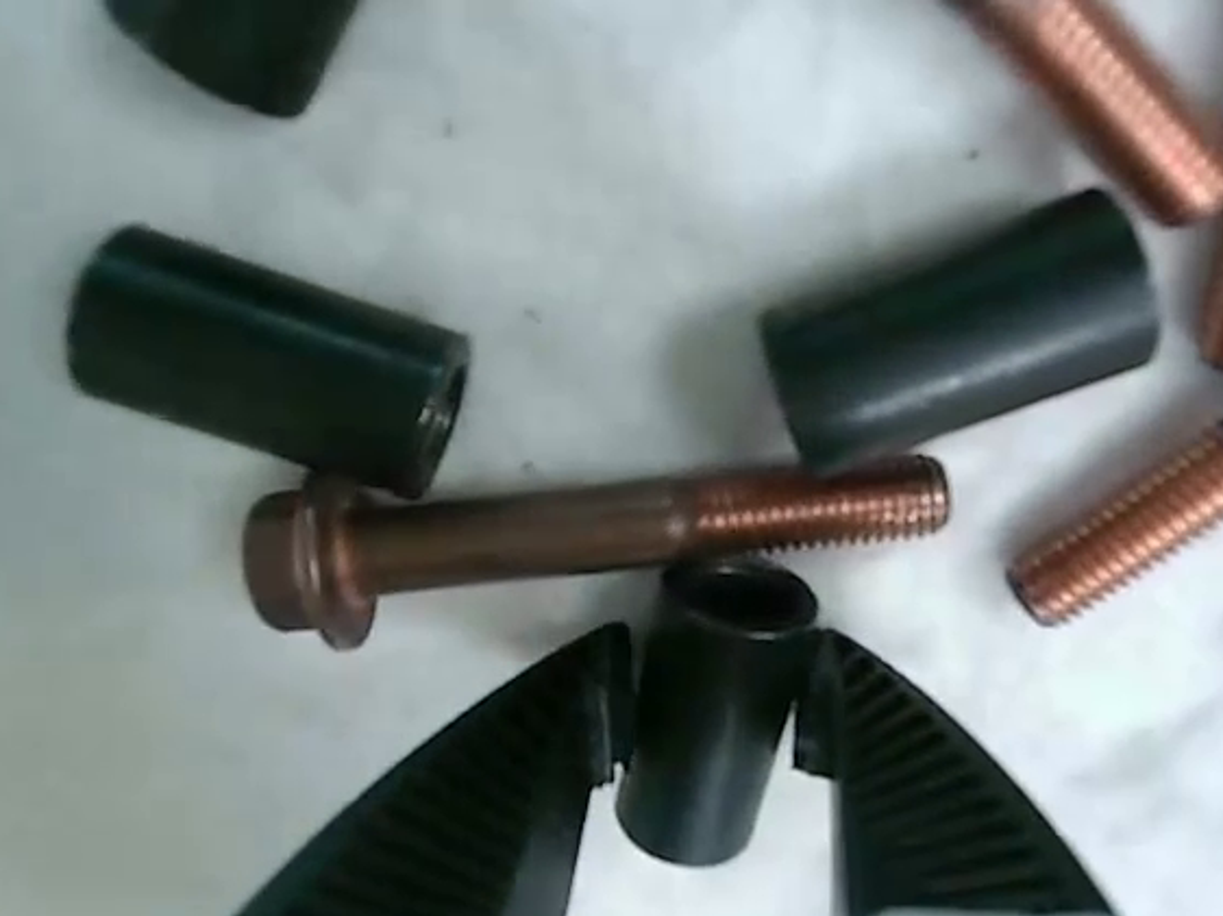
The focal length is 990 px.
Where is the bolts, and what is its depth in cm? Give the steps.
Location: (595, 534)
Opposite edges: (245, 566), (847, 544)
Span in the image = √((847 − 245)² + (566 − 544)²) = 602 px
True span ≈ 7.0 cm
Depth = focal length × true span / span in the image = 990 × 7.0 / 602 = 11.5 cm
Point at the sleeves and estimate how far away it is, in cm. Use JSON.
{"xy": [962, 329], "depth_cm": 9.9}
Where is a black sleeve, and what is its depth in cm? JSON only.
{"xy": [717, 706], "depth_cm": 11.5}
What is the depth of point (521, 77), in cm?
10.1
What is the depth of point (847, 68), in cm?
9.9
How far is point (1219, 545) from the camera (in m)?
0.118
